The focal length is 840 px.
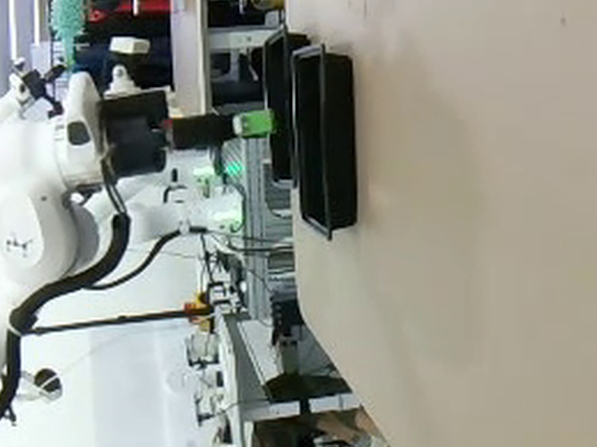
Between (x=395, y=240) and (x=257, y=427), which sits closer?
(x=395, y=240)

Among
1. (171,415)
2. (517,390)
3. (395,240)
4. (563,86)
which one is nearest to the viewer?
(563,86)

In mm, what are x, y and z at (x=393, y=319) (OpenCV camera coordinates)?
(82, 83, 725)

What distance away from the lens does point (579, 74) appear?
38.8 cm

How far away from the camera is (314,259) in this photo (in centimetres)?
101.8

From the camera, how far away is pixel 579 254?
0.40 meters

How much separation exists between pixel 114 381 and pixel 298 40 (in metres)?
2.06

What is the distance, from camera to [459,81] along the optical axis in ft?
1.76

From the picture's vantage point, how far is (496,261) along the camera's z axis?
1.646ft

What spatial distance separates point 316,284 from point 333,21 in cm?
33.8

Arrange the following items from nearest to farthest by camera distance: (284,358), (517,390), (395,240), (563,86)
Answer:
(563,86) < (517,390) < (395,240) < (284,358)

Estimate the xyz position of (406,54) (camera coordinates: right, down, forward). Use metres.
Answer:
(0.080, -0.131, 0.631)

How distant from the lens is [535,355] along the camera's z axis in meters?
0.46

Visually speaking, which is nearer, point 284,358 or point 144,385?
point 144,385

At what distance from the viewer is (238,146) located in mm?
2700

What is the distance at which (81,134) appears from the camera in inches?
32.71

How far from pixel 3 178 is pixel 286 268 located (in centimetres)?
192.2

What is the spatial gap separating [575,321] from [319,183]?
44.1 cm

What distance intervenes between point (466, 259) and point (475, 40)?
0.14m

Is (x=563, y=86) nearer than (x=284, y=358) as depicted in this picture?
Yes

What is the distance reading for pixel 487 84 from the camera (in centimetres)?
49.4

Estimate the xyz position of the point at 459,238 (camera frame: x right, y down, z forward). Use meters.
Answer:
(0.108, 0.009, 0.556)

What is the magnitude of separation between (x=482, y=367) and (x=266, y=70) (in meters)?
0.57
